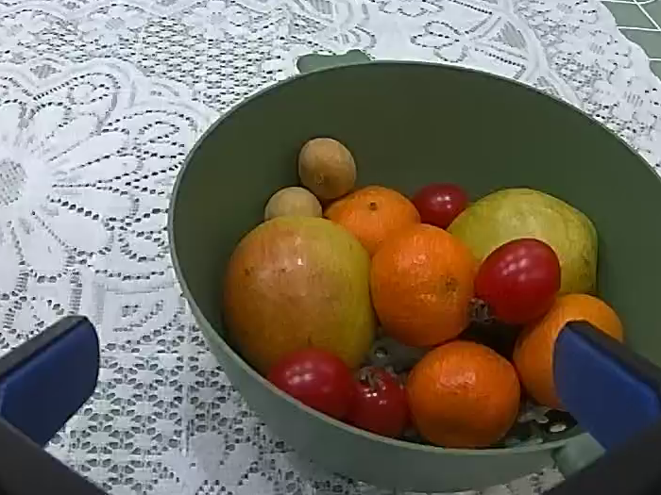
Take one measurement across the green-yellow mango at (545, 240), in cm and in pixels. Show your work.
Actual span ≈ 6.0 cm
Endpoints: (466, 209), (597, 261)
Span in the image = √((597 - 466)² + (261 - 209)²) = 141 px
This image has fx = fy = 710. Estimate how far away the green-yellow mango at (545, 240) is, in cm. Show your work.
Depth = focal length × actual span / span in the image = 710 × 6.0 / 141 = 30.2 cm
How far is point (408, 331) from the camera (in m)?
0.26
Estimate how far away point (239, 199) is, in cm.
29.5
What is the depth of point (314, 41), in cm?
49.3
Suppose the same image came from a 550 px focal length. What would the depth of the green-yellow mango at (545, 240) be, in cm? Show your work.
Depth = focal length × actual span / span in the image = 550 × 6.0 / 141 = 23.4 cm
